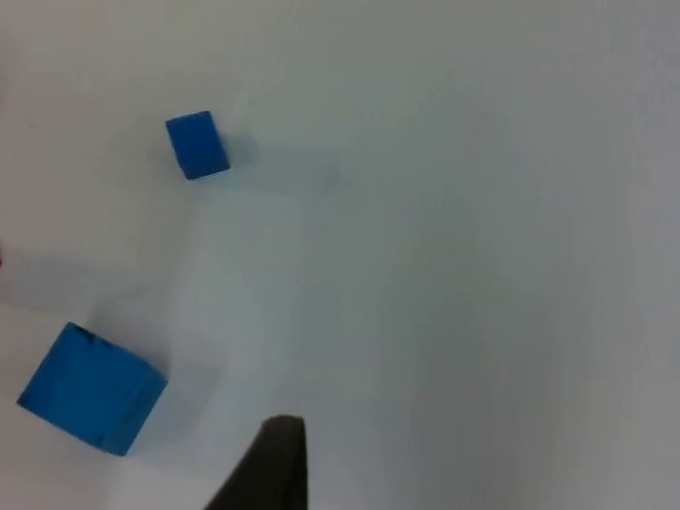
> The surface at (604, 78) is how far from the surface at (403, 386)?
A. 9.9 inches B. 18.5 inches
A
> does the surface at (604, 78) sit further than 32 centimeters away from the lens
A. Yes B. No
A
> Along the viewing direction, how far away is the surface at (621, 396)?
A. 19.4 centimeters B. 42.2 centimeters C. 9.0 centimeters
B
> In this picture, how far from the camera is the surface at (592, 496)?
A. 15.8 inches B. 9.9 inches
A
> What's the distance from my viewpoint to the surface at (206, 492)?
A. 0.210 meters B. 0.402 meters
B
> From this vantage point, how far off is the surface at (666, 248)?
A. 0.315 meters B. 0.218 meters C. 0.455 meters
C
